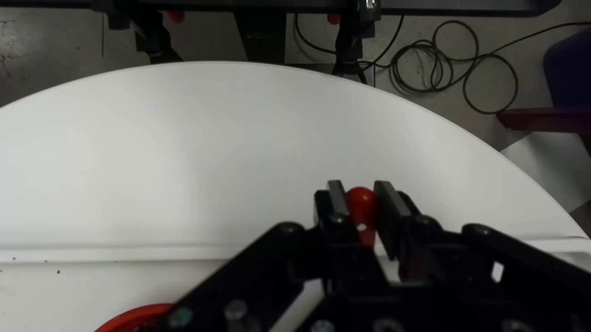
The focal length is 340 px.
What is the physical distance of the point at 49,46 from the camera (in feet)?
3.420

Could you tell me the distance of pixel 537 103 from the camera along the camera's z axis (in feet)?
3.519

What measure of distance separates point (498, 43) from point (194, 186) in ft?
3.693

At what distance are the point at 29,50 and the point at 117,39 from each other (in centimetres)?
26.6

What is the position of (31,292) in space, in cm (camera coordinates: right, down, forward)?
(-23.7, 11.4, 30.5)

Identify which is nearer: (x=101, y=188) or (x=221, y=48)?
(x=101, y=188)

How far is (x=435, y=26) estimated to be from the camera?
1.052 metres

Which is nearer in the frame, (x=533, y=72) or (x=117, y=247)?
(x=117, y=247)

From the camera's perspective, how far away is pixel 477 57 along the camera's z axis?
1060 millimetres

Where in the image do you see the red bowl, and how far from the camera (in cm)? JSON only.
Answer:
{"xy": [131, 318], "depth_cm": 25.5}

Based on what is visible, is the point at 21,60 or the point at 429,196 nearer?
the point at 429,196

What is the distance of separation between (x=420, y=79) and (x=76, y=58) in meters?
1.065

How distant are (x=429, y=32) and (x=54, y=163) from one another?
1060 millimetres

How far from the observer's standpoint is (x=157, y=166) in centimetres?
31.0

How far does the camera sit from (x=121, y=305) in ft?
1.016

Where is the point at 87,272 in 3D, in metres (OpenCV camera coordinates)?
(-0.188, 0.097, 0.307)

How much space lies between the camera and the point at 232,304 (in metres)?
0.085

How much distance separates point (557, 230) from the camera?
12.57 inches
